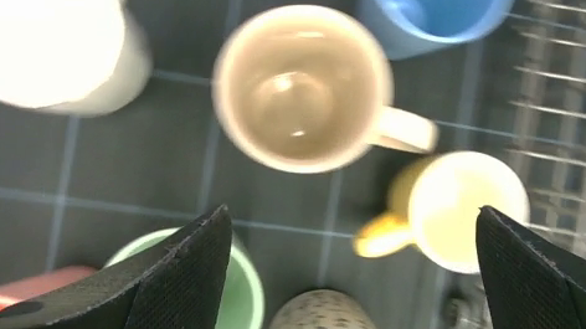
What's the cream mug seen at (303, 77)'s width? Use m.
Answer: 0.098 m
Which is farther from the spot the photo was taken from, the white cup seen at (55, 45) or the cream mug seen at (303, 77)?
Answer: the cream mug
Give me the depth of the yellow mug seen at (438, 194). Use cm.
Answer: 32.0 cm
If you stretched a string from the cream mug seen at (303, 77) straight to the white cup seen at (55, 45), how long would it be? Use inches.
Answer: 7.0 in
